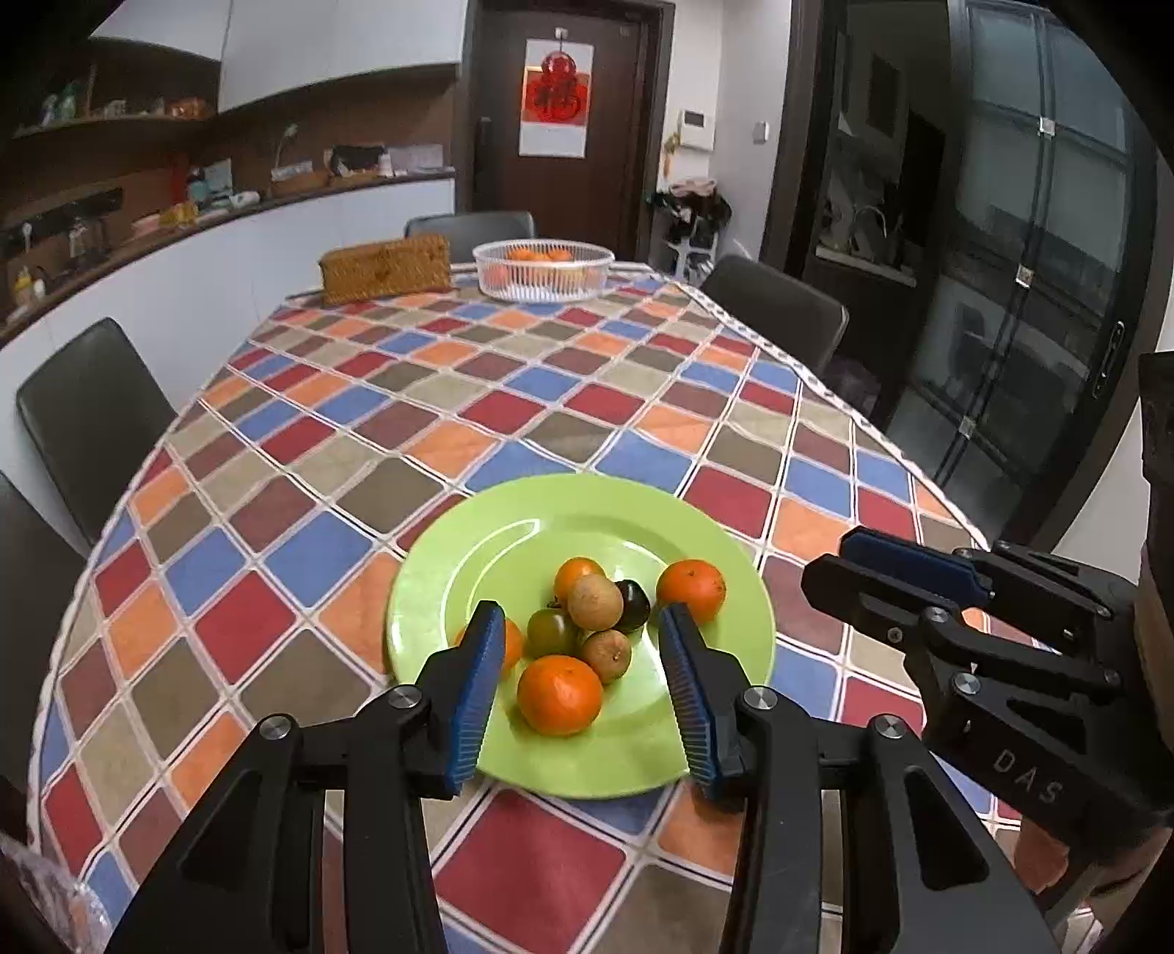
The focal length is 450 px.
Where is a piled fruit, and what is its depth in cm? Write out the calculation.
Pixel: (594, 601)
Endpoints: (578, 578), (610, 628)
Size in the image = sqrt((610 - 578)**2 + (628 - 578)**2) = 59 px
Real size ~ 3.0 cm
Depth = focal length * real size / size in the image = 450 * 3.0 / 59 = 22.9 cm
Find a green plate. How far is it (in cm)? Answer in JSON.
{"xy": [439, 585], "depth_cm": 25.0}
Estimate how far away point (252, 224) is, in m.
1.177
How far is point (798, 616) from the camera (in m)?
0.268
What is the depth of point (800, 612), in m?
0.271
